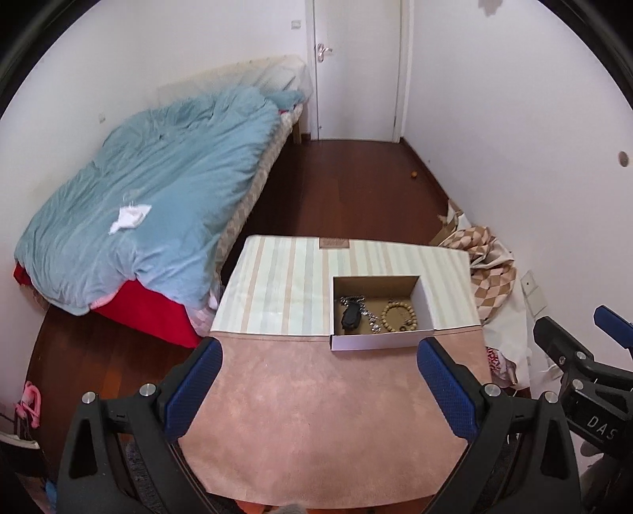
Input: Give me the range from the camera to the white cardboard box at (374, 342). Measure in metres. Just the number.
Output: 0.395
Input: Give me the range from the camera to the pink cloth at (316, 415). Measure in metres. Just the number.
Output: 0.347
Input: Give me the range from the camera to the blue duvet at (158, 198). Measure in metres. Just the number.
Output: 0.498
Input: Give me the range from the camera to the striped cloth at (284, 289). Measure in metres. Just the number.
Output: 0.520
Input: Give me the range from the camera to the spot at pixel (228, 172). Measure in metres. Just the number.
Output: 0.667
Input: Give me the range from the camera to the black key fob at (351, 317). Measure in metres. Just the number.
Output: 0.407
Input: Camera distance of the spot at pixel (375, 312) in metres? Just the number.
Output: 0.473
